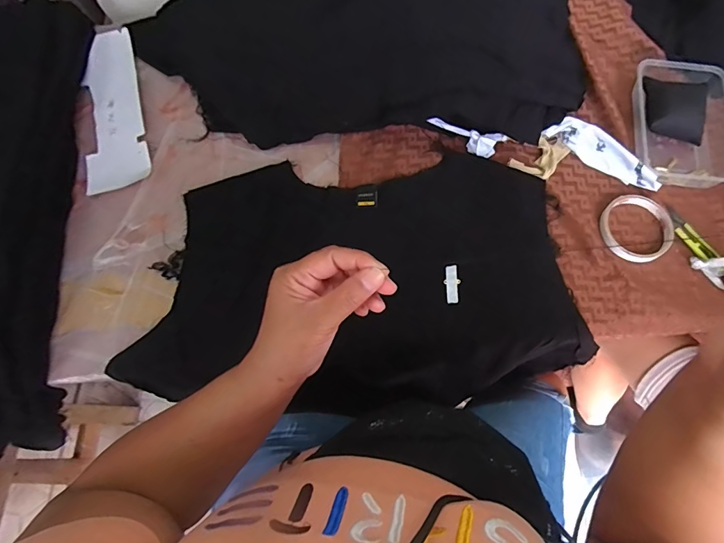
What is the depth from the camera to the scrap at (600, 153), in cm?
51.0
